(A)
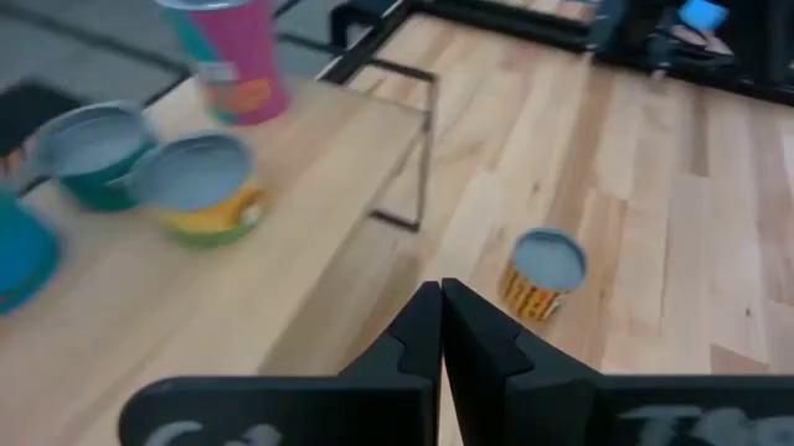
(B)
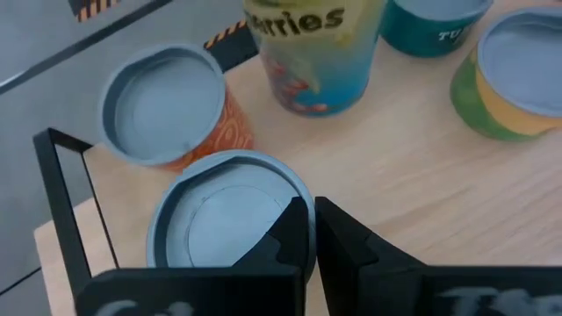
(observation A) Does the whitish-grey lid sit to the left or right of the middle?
right
